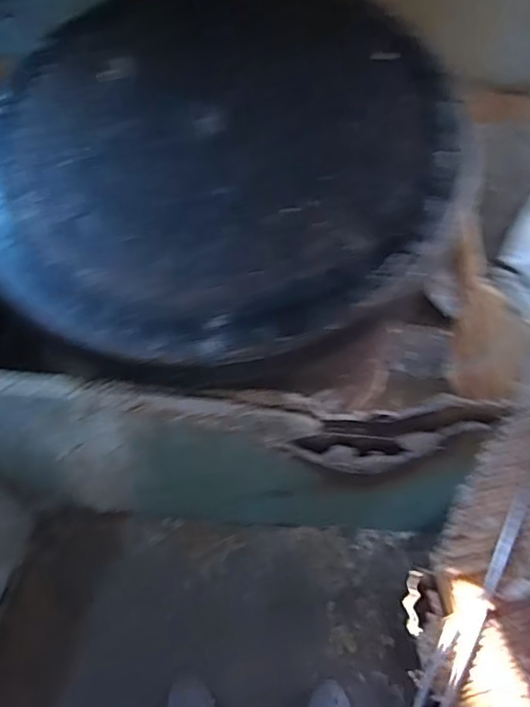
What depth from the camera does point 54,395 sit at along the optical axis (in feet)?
2.27

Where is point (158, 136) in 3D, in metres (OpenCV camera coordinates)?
(-0.129, -0.260, 0.702)

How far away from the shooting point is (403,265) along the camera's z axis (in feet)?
2.05

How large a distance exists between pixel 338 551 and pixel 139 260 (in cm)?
81.8

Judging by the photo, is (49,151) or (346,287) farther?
(49,151)

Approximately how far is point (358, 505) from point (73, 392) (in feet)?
2.38

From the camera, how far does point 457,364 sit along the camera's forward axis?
1243 mm

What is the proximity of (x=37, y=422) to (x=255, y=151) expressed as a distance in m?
0.45

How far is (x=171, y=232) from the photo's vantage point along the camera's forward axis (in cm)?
64.2

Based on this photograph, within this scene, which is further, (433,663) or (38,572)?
(38,572)

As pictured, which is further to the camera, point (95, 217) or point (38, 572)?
point (38, 572)

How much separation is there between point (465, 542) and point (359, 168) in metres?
0.44

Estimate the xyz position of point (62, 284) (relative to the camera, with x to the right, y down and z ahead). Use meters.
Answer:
(-0.221, -0.074, 0.622)

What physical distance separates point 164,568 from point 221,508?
0.571 ft

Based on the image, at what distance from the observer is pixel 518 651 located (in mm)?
515

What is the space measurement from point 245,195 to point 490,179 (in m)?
0.77

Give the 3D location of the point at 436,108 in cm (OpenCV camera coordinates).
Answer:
(21.0, -29.8, 71.1)

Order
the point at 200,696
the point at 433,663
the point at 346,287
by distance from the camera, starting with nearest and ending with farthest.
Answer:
1. the point at 433,663
2. the point at 346,287
3. the point at 200,696

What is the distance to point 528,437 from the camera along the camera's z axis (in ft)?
1.96

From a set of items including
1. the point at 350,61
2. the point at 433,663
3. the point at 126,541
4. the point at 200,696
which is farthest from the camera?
the point at 126,541

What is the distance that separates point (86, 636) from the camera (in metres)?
1.12

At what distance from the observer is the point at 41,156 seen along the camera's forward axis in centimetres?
72.3

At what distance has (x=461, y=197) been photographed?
0.67 m
